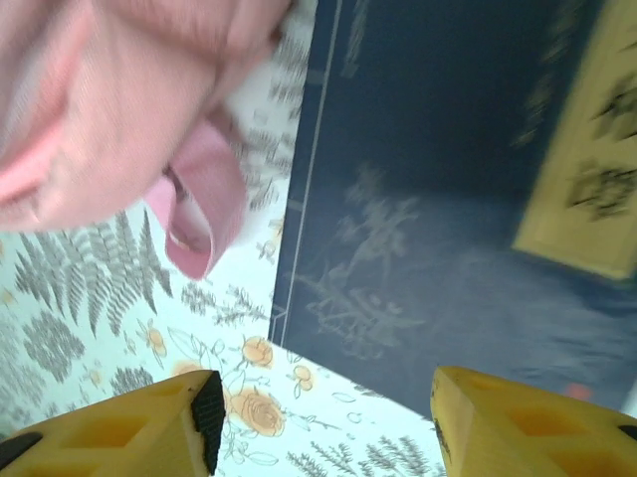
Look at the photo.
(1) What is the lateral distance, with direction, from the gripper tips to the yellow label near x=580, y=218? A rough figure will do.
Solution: Roughly 8cm to the right for the yellow label near x=580, y=218.
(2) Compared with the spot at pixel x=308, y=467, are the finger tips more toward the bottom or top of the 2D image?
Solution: The finger tips are nearer the top of the 2D image than the spot at pixel x=308, y=467.
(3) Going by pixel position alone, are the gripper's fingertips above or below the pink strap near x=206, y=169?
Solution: In the picture, the gripper's fingertips are below the pink strap near x=206, y=169.
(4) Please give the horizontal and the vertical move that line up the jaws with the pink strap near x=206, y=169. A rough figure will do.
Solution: It needs 5cm to the left and 3cm up.
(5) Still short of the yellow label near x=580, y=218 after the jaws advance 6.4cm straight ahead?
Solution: No
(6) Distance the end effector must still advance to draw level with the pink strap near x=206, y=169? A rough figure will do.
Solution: Around 9cm forward.
